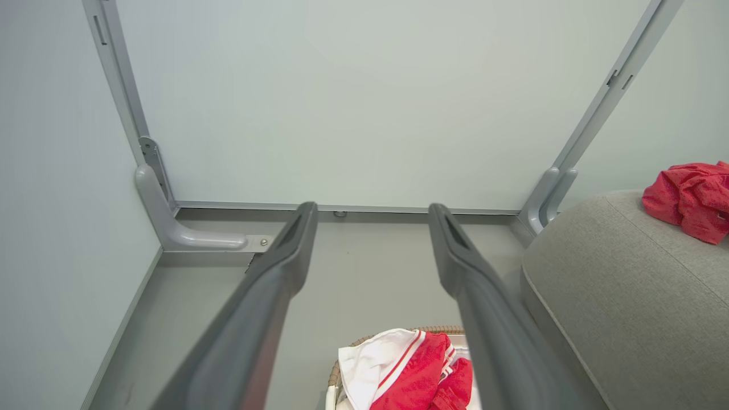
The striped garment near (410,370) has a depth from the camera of 39.6 centimetres.
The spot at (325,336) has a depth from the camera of 53.7 centimetres.
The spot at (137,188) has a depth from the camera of 44.2 centimetres.
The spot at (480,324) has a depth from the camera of 6.6 centimetres.
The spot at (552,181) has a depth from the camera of 77.9 centimetres.
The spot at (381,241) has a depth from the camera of 76.2 centimetres.
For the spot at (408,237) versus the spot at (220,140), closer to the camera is the spot at (220,140).
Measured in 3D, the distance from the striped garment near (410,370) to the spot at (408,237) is 41.9 centimetres.
